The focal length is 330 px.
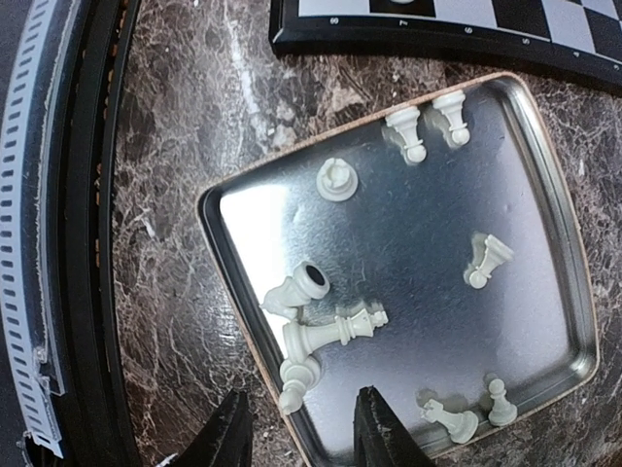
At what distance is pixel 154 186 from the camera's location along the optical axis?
0.528 ft

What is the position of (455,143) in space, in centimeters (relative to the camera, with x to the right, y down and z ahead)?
(7.1, -4.2, 14.0)

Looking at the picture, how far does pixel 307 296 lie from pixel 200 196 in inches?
2.50

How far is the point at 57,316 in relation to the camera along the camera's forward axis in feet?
0.566

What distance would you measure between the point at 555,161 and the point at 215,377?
0.660ft

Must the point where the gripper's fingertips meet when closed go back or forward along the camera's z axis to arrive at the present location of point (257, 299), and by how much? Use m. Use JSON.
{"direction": "forward", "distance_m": 0.061}

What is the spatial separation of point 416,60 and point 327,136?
6.3 cm

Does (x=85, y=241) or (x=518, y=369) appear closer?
(x=518, y=369)

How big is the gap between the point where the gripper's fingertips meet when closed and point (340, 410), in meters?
0.072

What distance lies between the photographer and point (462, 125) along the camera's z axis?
5.20 inches

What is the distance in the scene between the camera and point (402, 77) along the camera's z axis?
0.143 meters

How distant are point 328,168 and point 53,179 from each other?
17.1cm

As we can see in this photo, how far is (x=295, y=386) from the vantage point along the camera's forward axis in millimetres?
133

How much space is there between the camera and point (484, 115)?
0.451 ft

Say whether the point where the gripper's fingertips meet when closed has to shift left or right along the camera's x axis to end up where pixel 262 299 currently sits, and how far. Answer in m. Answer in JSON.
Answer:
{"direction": "left", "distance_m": 0.019}

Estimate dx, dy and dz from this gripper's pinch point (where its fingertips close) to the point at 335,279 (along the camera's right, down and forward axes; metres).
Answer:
(0.015, -0.031, 0.056)

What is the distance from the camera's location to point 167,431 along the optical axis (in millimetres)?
168

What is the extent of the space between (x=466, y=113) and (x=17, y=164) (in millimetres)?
280

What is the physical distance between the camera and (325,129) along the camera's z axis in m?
0.149

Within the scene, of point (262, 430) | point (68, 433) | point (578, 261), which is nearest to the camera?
point (578, 261)

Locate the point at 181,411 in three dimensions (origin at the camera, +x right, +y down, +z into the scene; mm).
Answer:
(-70, 102, 165)

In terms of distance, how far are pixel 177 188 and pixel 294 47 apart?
0.295 feet

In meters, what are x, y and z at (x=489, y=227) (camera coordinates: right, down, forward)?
(0.088, -0.003, 0.140)

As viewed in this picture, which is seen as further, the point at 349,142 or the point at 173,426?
the point at 173,426

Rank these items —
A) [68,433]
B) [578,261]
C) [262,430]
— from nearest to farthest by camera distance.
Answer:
1. [578,261]
2. [262,430]
3. [68,433]

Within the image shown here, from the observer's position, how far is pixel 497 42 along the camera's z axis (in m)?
0.121

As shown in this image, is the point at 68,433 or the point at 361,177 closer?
the point at 361,177
